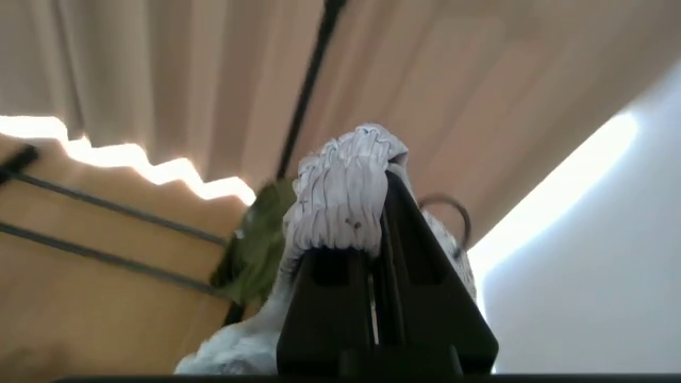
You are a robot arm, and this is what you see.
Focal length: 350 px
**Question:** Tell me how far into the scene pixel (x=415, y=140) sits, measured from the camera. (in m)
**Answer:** Maybe 1.04 metres.

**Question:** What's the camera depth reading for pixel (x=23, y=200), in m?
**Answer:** 0.86 metres, roughly.

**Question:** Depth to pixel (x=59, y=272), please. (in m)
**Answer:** Somewhere near 0.79 metres.

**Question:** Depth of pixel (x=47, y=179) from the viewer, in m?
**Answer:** It's 0.90 metres away.

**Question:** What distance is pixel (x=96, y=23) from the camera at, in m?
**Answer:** It's roughly 0.85 metres from the lens.

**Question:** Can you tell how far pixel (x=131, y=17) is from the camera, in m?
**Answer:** Roughly 0.85 metres from the viewpoint.

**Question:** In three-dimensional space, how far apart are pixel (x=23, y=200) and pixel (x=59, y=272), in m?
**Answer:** roughly 0.23 metres

